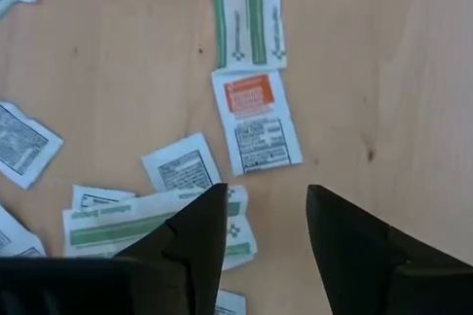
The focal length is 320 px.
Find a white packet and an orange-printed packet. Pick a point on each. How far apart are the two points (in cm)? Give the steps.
White packet: at (181, 166), depth ≈ 15.0 cm
Orange-printed packet: at (261, 136), depth ≈ 14.8 cm
Difference in the image plane ≈ 4.0 cm
Depth difference = 15.0 − 14.8 = 0.2 cm
Total distance = √(difference in the image plane² + depth difference²) = √(4.0² + 0.2²) = 4.0 cm
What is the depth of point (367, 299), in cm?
6.8
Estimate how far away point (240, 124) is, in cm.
14.9
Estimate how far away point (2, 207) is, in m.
0.15
